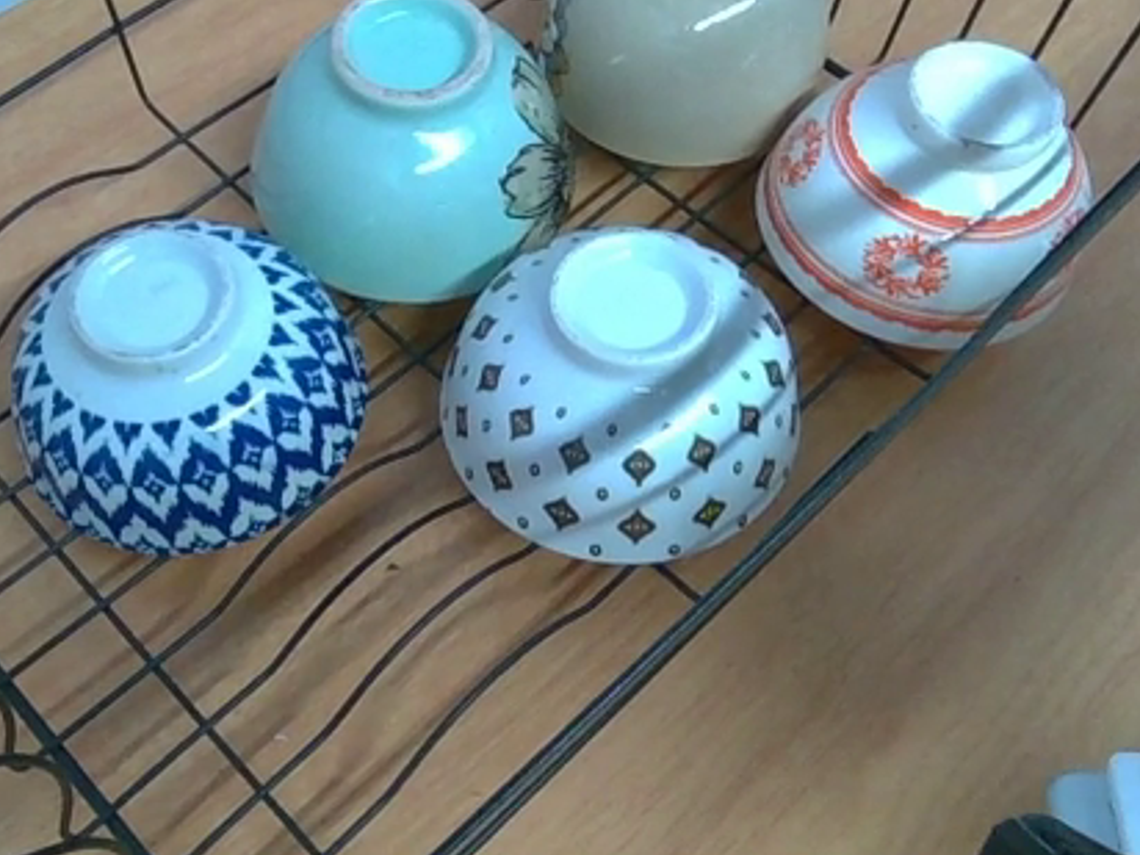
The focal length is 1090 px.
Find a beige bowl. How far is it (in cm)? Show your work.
Position in the image: (684, 40)
Endpoints: (549, 13), (825, 13)
Size in the image = 825 − 549 = 276 px
True size ≈ 9.9 cm
Distance = focal length × true size ÷ size in the image = 1090 × 9.9 ÷ 276 = 39.1 cm
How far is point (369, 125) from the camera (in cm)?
34.4
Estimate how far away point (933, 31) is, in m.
0.470
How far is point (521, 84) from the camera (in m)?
0.362
